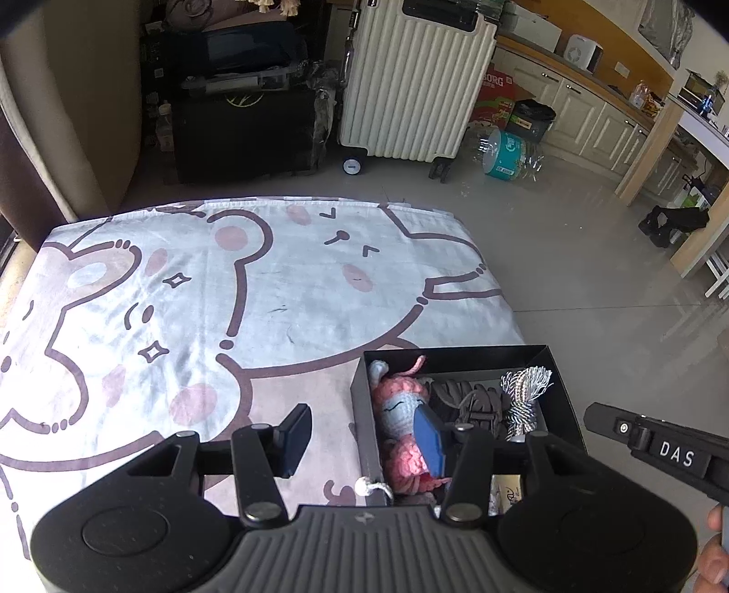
Q1. which of the spot at pixel [359, 454] and the spot at pixel [246, 252] does the camera see from farther away
Return JSON.
A1. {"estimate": "spot at pixel [246, 252]"}

Q2. Camera-wise, the spot at pixel [552, 196] or the spot at pixel [172, 224], which is closer? Return JSON.
A2. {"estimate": "spot at pixel [172, 224]"}

Q3. What's the as-the-crow-flies distance from the spot at pixel [359, 454] to the spot at pixel [246, 252]? [cm] Return JSON.
A3. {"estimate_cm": 27.9}

